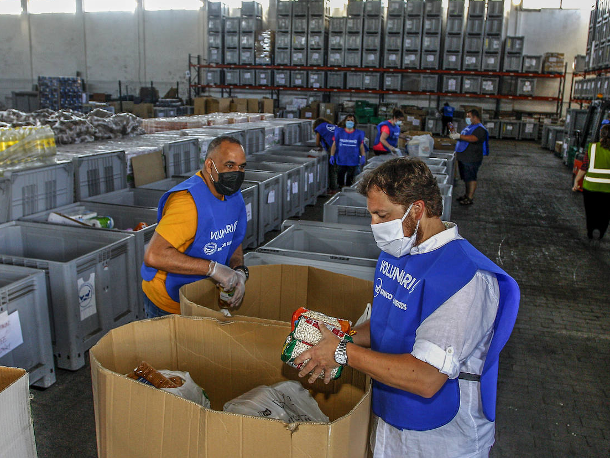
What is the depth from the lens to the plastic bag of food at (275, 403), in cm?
176.5
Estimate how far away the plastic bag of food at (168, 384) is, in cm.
172.2
